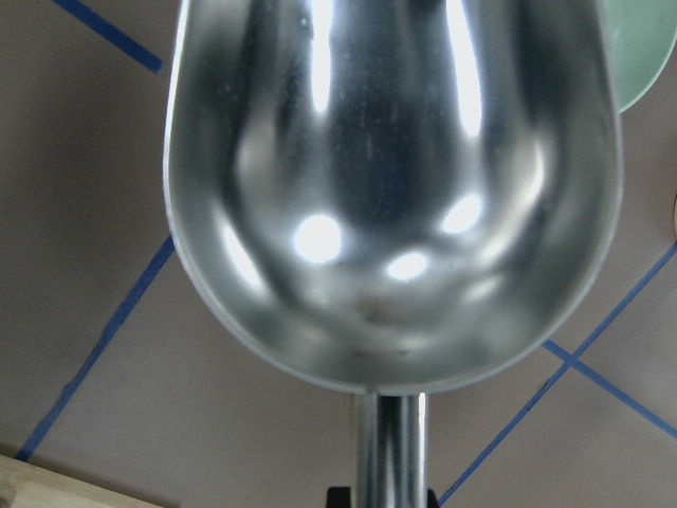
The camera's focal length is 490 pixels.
Operator: How far away does the spot at <41, 385> sit from the point where this was shot? [inches] Number only.
Robot: 15.4
Operator: Quick check: how far is the spot at <261, 35> from the spot at <518, 207>? [inches] Number only.
Robot: 2.6
Operator: Which is farther away in this picture, the spot at <57, 318> or the spot at <518, 207>?
Robot: spot at <57, 318>
Operator: So how far away from us is the spot at <570, 220> in this picture? [inches] Number only.
Robot: 4.1
Operator: How much distance separates the camera from the spot at <420, 87>? [inches] Number only.
Robot: 4.1
Operator: How far into the scene is the spot at <510, 280>, counting from the camera? [inches] Number only.
Robot: 3.9
